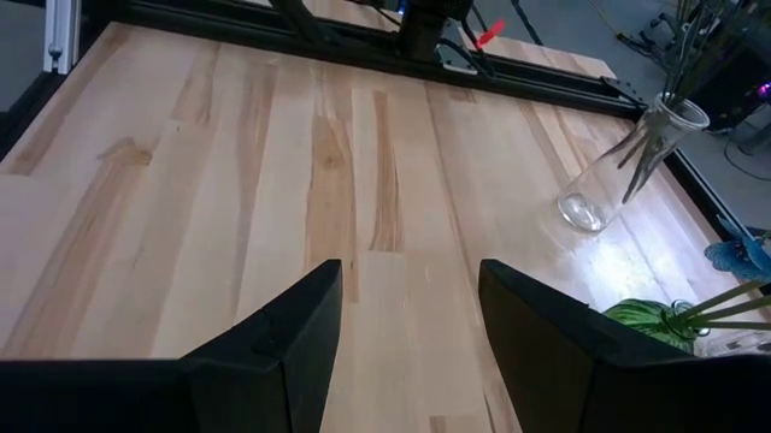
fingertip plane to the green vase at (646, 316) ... 0.144 m
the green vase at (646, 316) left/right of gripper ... right
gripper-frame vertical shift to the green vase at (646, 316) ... down 0.116 m
